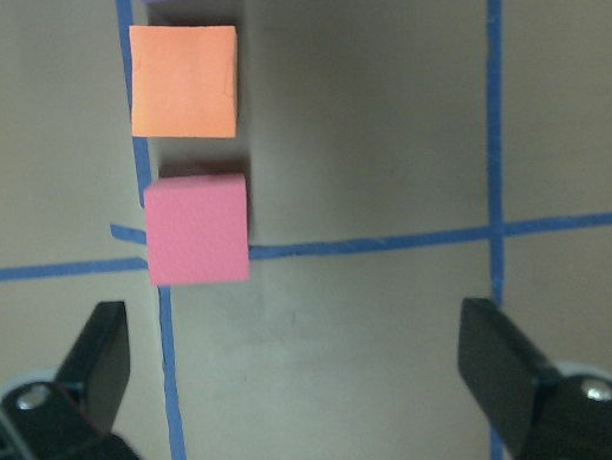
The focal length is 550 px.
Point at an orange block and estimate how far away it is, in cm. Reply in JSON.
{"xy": [182, 64], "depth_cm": 30.7}
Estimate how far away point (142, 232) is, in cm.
38.5
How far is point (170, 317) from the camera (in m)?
0.40
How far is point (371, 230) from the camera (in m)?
0.39
